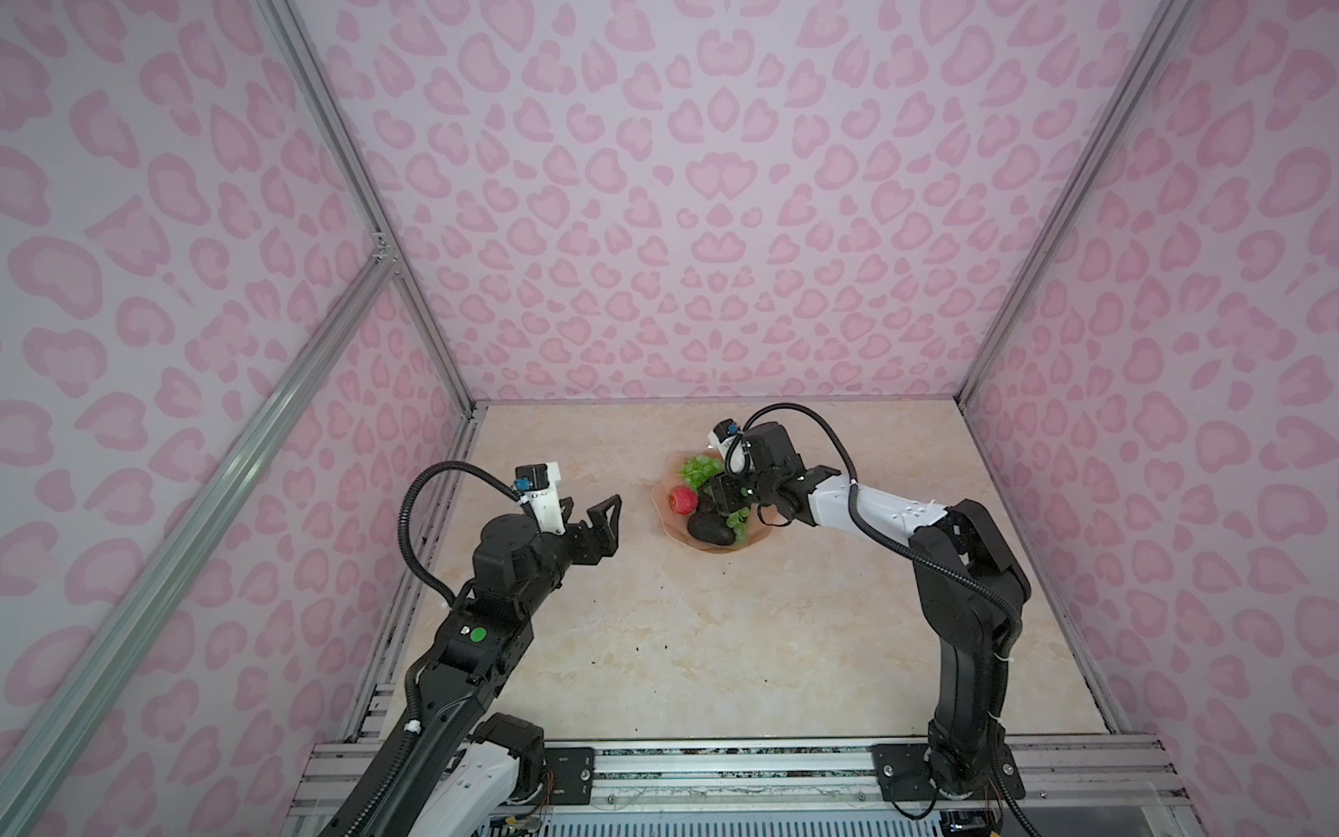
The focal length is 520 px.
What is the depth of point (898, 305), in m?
1.079
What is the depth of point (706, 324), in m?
1.113
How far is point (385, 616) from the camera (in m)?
0.959
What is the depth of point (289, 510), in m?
0.738
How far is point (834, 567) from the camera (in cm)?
97.2
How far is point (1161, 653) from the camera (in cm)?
77.1
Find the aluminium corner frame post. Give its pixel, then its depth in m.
(295, 42), 0.713 m
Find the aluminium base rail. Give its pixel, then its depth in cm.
(566, 788), 73.6 cm
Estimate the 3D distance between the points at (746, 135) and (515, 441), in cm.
76.3
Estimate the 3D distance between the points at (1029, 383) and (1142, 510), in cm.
33.7
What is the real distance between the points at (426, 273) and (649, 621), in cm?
78.3
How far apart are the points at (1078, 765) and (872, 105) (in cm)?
103.8
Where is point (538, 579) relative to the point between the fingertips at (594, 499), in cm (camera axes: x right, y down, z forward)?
-3.1, 7.0, -17.4
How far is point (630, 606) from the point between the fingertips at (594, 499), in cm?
26.8
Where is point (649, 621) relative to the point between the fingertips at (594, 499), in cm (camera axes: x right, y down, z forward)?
6.8, 22.5, 15.1
